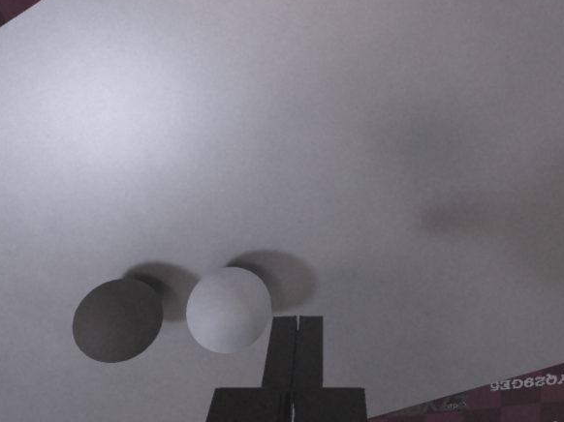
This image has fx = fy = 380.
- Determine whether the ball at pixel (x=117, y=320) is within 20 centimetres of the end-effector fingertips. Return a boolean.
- True
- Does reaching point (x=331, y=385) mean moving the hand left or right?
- Right
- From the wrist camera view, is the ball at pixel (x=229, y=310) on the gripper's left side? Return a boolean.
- True
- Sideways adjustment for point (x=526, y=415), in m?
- 0.135 metres to the right
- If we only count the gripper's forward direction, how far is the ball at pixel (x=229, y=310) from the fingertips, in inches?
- About 1.2 inches
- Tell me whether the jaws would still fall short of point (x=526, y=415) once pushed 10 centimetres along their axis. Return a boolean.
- False
